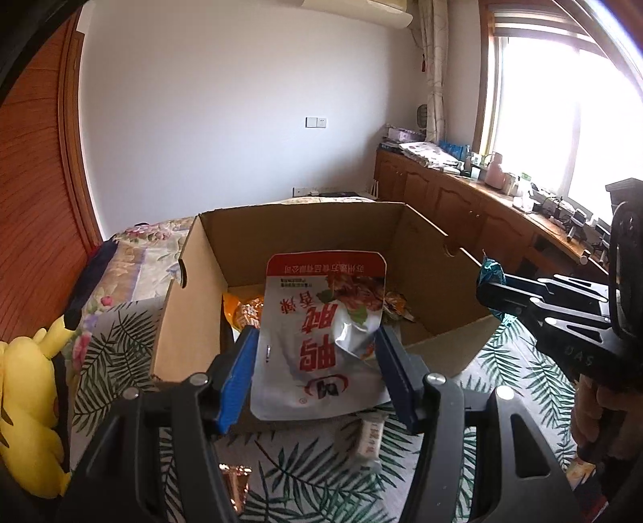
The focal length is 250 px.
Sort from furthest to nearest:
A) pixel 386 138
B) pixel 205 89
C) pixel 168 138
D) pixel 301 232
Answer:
1. pixel 386 138
2. pixel 168 138
3. pixel 205 89
4. pixel 301 232

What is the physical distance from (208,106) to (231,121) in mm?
220

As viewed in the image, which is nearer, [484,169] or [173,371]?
[173,371]

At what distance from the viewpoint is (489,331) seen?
193 mm

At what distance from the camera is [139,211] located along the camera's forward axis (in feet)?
5.289

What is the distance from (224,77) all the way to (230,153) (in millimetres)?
614

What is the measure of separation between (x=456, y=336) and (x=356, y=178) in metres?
2.180

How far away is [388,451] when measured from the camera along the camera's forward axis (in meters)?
0.181

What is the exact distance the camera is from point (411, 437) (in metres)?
0.191

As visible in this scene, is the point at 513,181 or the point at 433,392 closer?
the point at 433,392

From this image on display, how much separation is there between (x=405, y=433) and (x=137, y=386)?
301 mm

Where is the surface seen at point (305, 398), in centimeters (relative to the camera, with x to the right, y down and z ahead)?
(-0.6, 5.8, 9.7)

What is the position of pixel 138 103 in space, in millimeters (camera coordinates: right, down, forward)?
(-1329, -1195, 1123)

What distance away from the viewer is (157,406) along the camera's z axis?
5.8cm

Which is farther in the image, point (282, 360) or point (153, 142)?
point (153, 142)

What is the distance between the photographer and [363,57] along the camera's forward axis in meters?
1.468

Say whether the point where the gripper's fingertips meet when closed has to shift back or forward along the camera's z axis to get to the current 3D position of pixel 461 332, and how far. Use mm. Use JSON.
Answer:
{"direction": "forward", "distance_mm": 31}

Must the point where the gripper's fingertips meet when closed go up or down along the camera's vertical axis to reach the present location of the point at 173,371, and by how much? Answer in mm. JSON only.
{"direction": "down", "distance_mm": 36}

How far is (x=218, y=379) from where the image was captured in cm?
7.3

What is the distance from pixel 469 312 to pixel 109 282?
3.091ft

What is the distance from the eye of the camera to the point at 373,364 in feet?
0.343

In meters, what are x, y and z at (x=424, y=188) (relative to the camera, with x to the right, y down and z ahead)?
(0.754, -0.560, 1.592)

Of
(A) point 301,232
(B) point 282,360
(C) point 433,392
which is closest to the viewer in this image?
(C) point 433,392

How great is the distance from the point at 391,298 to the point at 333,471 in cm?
23.2

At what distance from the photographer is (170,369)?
0.433ft

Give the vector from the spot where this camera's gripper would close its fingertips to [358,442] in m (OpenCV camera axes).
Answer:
(0.036, 0.125, 0.051)

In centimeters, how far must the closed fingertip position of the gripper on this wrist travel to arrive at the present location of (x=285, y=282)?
3.2
